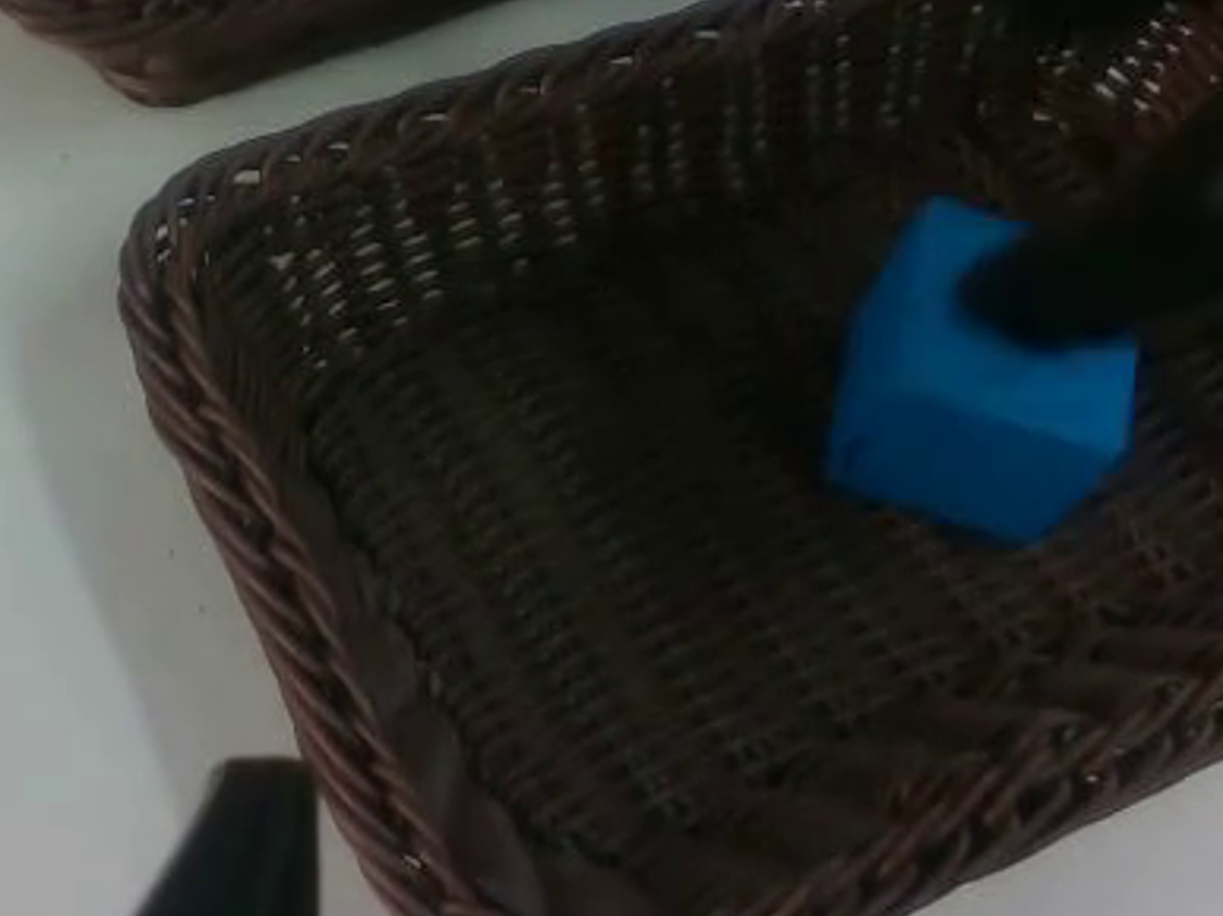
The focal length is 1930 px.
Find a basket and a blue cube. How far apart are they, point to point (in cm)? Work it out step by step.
Basket: at (658, 715), depth ≈ 41.3 cm
Blue cube: at (968, 431), depth ≈ 40.6 cm
Difference in the image plane ≈ 8.8 cm
Depth difference = 41.3 - 40.6 = 0.7 cm
Distance = √(difference in the image plane² + depth difference²) = √(8.8² + 0.7²) = 8.8 cm
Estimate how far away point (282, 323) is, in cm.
43.1
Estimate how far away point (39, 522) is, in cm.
43.3
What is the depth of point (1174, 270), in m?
0.32
